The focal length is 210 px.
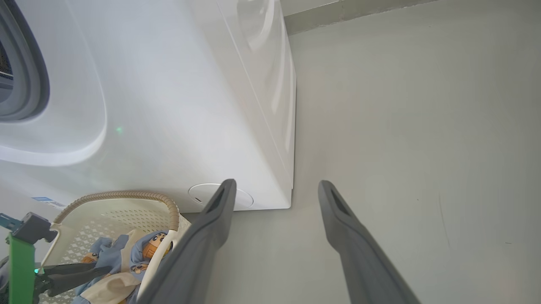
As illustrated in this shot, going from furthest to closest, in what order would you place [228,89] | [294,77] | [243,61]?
1. [294,77]
2. [243,61]
3. [228,89]

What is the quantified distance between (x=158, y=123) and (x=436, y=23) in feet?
2.558

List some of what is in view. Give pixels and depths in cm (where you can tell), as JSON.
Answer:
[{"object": "grey gasket", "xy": [25, 75]}, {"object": "washing machine", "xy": [169, 104], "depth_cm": 18.4}, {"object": "basket", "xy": [126, 196], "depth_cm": 34.0}, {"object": "round cover", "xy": [203, 194], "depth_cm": 33.3}]

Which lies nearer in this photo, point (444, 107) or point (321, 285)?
point (321, 285)

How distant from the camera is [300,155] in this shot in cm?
43.8

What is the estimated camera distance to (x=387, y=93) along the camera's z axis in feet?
1.542

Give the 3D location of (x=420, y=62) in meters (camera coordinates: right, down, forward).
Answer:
(0.373, -0.222, 0.498)

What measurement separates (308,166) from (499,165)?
0.305 meters

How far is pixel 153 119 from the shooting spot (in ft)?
0.658

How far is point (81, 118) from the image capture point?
0.233 meters

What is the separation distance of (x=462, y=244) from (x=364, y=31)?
64.6 centimetres

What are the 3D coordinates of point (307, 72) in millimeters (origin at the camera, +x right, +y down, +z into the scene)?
(112, -233, 606)

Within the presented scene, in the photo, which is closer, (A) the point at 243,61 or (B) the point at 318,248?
(A) the point at 243,61

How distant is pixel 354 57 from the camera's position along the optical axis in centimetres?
58.7

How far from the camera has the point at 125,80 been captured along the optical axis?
166mm

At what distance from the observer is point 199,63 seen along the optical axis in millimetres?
150

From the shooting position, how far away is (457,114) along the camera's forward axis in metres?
0.385

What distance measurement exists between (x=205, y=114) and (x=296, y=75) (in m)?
0.482
